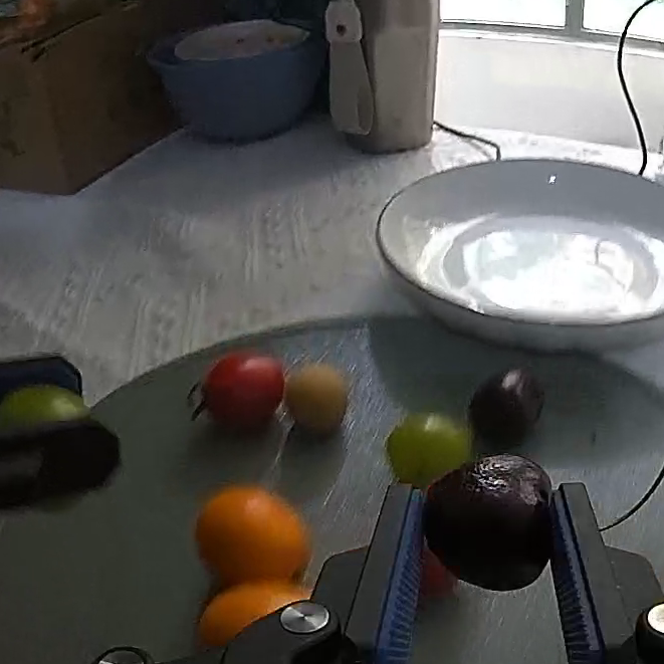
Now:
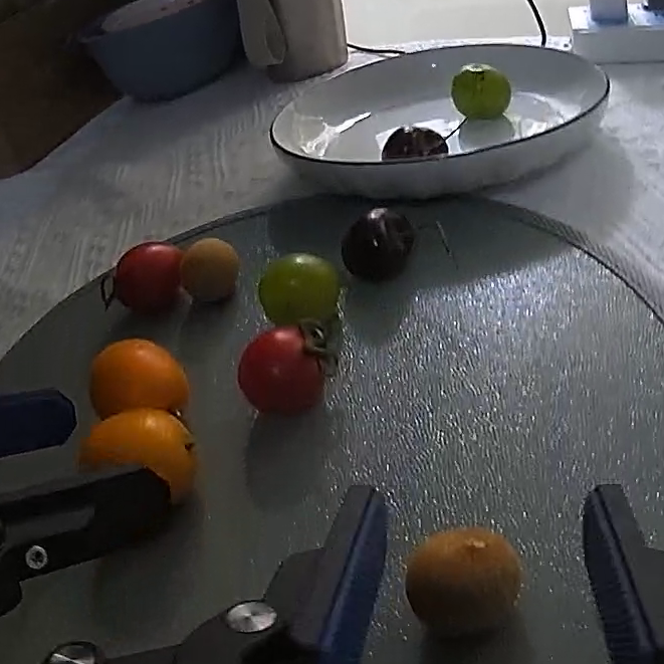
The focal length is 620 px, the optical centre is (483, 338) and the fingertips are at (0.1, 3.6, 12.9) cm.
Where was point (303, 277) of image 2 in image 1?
[437, 444]
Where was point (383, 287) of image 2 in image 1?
[506, 450]
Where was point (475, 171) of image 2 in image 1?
[607, 337]
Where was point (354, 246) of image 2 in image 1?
[483, 408]
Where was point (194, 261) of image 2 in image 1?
[301, 390]
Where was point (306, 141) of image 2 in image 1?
[416, 255]
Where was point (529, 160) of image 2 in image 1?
[656, 329]
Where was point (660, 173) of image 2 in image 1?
out of view
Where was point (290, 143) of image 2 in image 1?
[400, 255]
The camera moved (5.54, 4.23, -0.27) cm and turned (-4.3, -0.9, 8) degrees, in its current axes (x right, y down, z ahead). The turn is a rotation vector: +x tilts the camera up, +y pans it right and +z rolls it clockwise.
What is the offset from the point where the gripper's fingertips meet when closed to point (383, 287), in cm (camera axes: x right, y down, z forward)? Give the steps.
Match in image 1: (506, 450)
Lens distortion: small
With the camera's turn undone = (506, 450) rotated by (4.3, 0.9, -8) degrees = (527, 398)
Disparity in x = 527 - 383 = 144 px
Pixels from centre = 527 - 483 = 44 px
Depth = (focal length * move right - pixels from centre * move ahead) / disparity = (620 * 5.54 - 44 * (-0.27)) / 144 = (3434.8 - (-11.88)) / 144 = 3446.68 / 144 = 23.9 cm
Right of the camera = (x - centre x) * depth / focal length = (383 - 483) * 23.9 / 620 = -3.9 cm
Down from the camera = (y - centre y) * depth / focal length = (287 - 338) * 23.9 / 620 = -2.0 cm
Offset = (right, down, depth) - fingertips = (-3.9, -2.0, 23.9) - (0.1, 3.6, 12.9) = (-4.0, -5.6, 11.0) cm
Between the fingers? no
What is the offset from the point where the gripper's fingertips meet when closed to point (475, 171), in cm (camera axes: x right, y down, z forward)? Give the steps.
Match in image 1: (607, 337)
Lens distortion: small
With the camera's turn undone = (607, 337) rotated by (4.3, 0.9, -8) degrees = (613, 272)
Disparity in x = 613 - 475 = 138 px
Pixels from centre = 613 - 483 = 130 px
Depth = (focal length * move right - pixels from centre * move ahead) / disparity = (620 * 5.54 - 130 * (-0.27)) / 138 = (3434.8 - (-35.1)) / 138 = 3469.9 / 138 = 25.1 cm
Right of the camera = (x - centre x) * depth / focal length = (475 - 483) * 25.1 / 620 = -0.3 cm
Down from the camera = (y - centre y) * depth / focal length = (171 - 338) * 25.1 / 620 = -6.8 cm
Offset = (right, down, depth) - fingertips = (-0.3, -6.8, 25.1) - (0.1, 3.6, 12.9) = (-0.4, -10.4, 12.2) cm
Between the fingers? no
